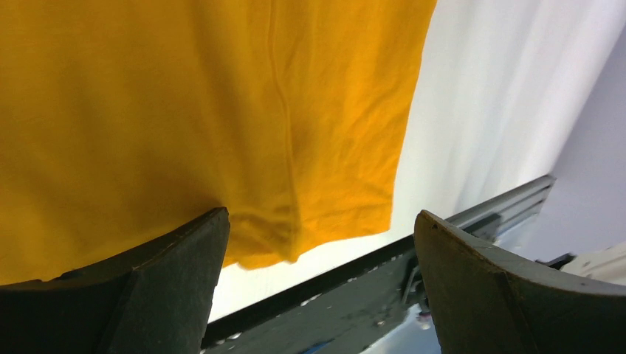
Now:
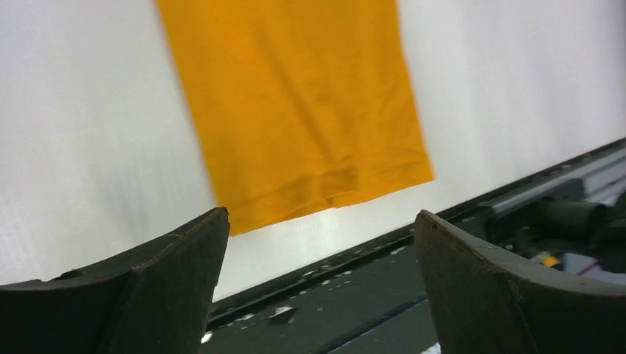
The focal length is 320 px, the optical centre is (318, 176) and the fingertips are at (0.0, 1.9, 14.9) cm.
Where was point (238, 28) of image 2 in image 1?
out of view
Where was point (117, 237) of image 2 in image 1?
out of view
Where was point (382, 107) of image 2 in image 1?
[362, 117]
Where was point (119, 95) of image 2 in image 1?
out of view
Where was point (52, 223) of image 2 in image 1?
out of view
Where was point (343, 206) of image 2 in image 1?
[255, 268]
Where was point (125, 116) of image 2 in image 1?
out of view
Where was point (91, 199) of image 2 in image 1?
out of view
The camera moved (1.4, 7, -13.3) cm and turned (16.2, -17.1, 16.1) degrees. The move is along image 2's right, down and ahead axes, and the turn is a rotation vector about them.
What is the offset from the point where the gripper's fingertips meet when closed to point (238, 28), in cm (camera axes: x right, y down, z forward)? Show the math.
Match in image 1: out of view, so can't triangulate
Depth by eye ≈ 24.5 cm
Right of the camera ≈ -6.2 cm
Down from the camera ≈ -11.5 cm
Offset = (right, down, depth) - fingertips = (-6.2, -11.5, 24.5) - (0.0, 1.9, 14.9) = (-6.2, -13.4, 9.6) cm
Between the fingers? no
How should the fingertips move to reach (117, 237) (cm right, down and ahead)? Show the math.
Match in image 1: out of view, so can't triangulate
Depth by eye ≈ 21.7 cm
Right of the camera ≈ -13.8 cm
Down from the camera ≈ 4.2 cm
Offset = (right, down, depth) - fingertips = (-13.8, 4.2, 21.7) - (0.0, 1.9, 14.9) = (-13.8, 2.3, 6.8) cm
Between the fingers? no
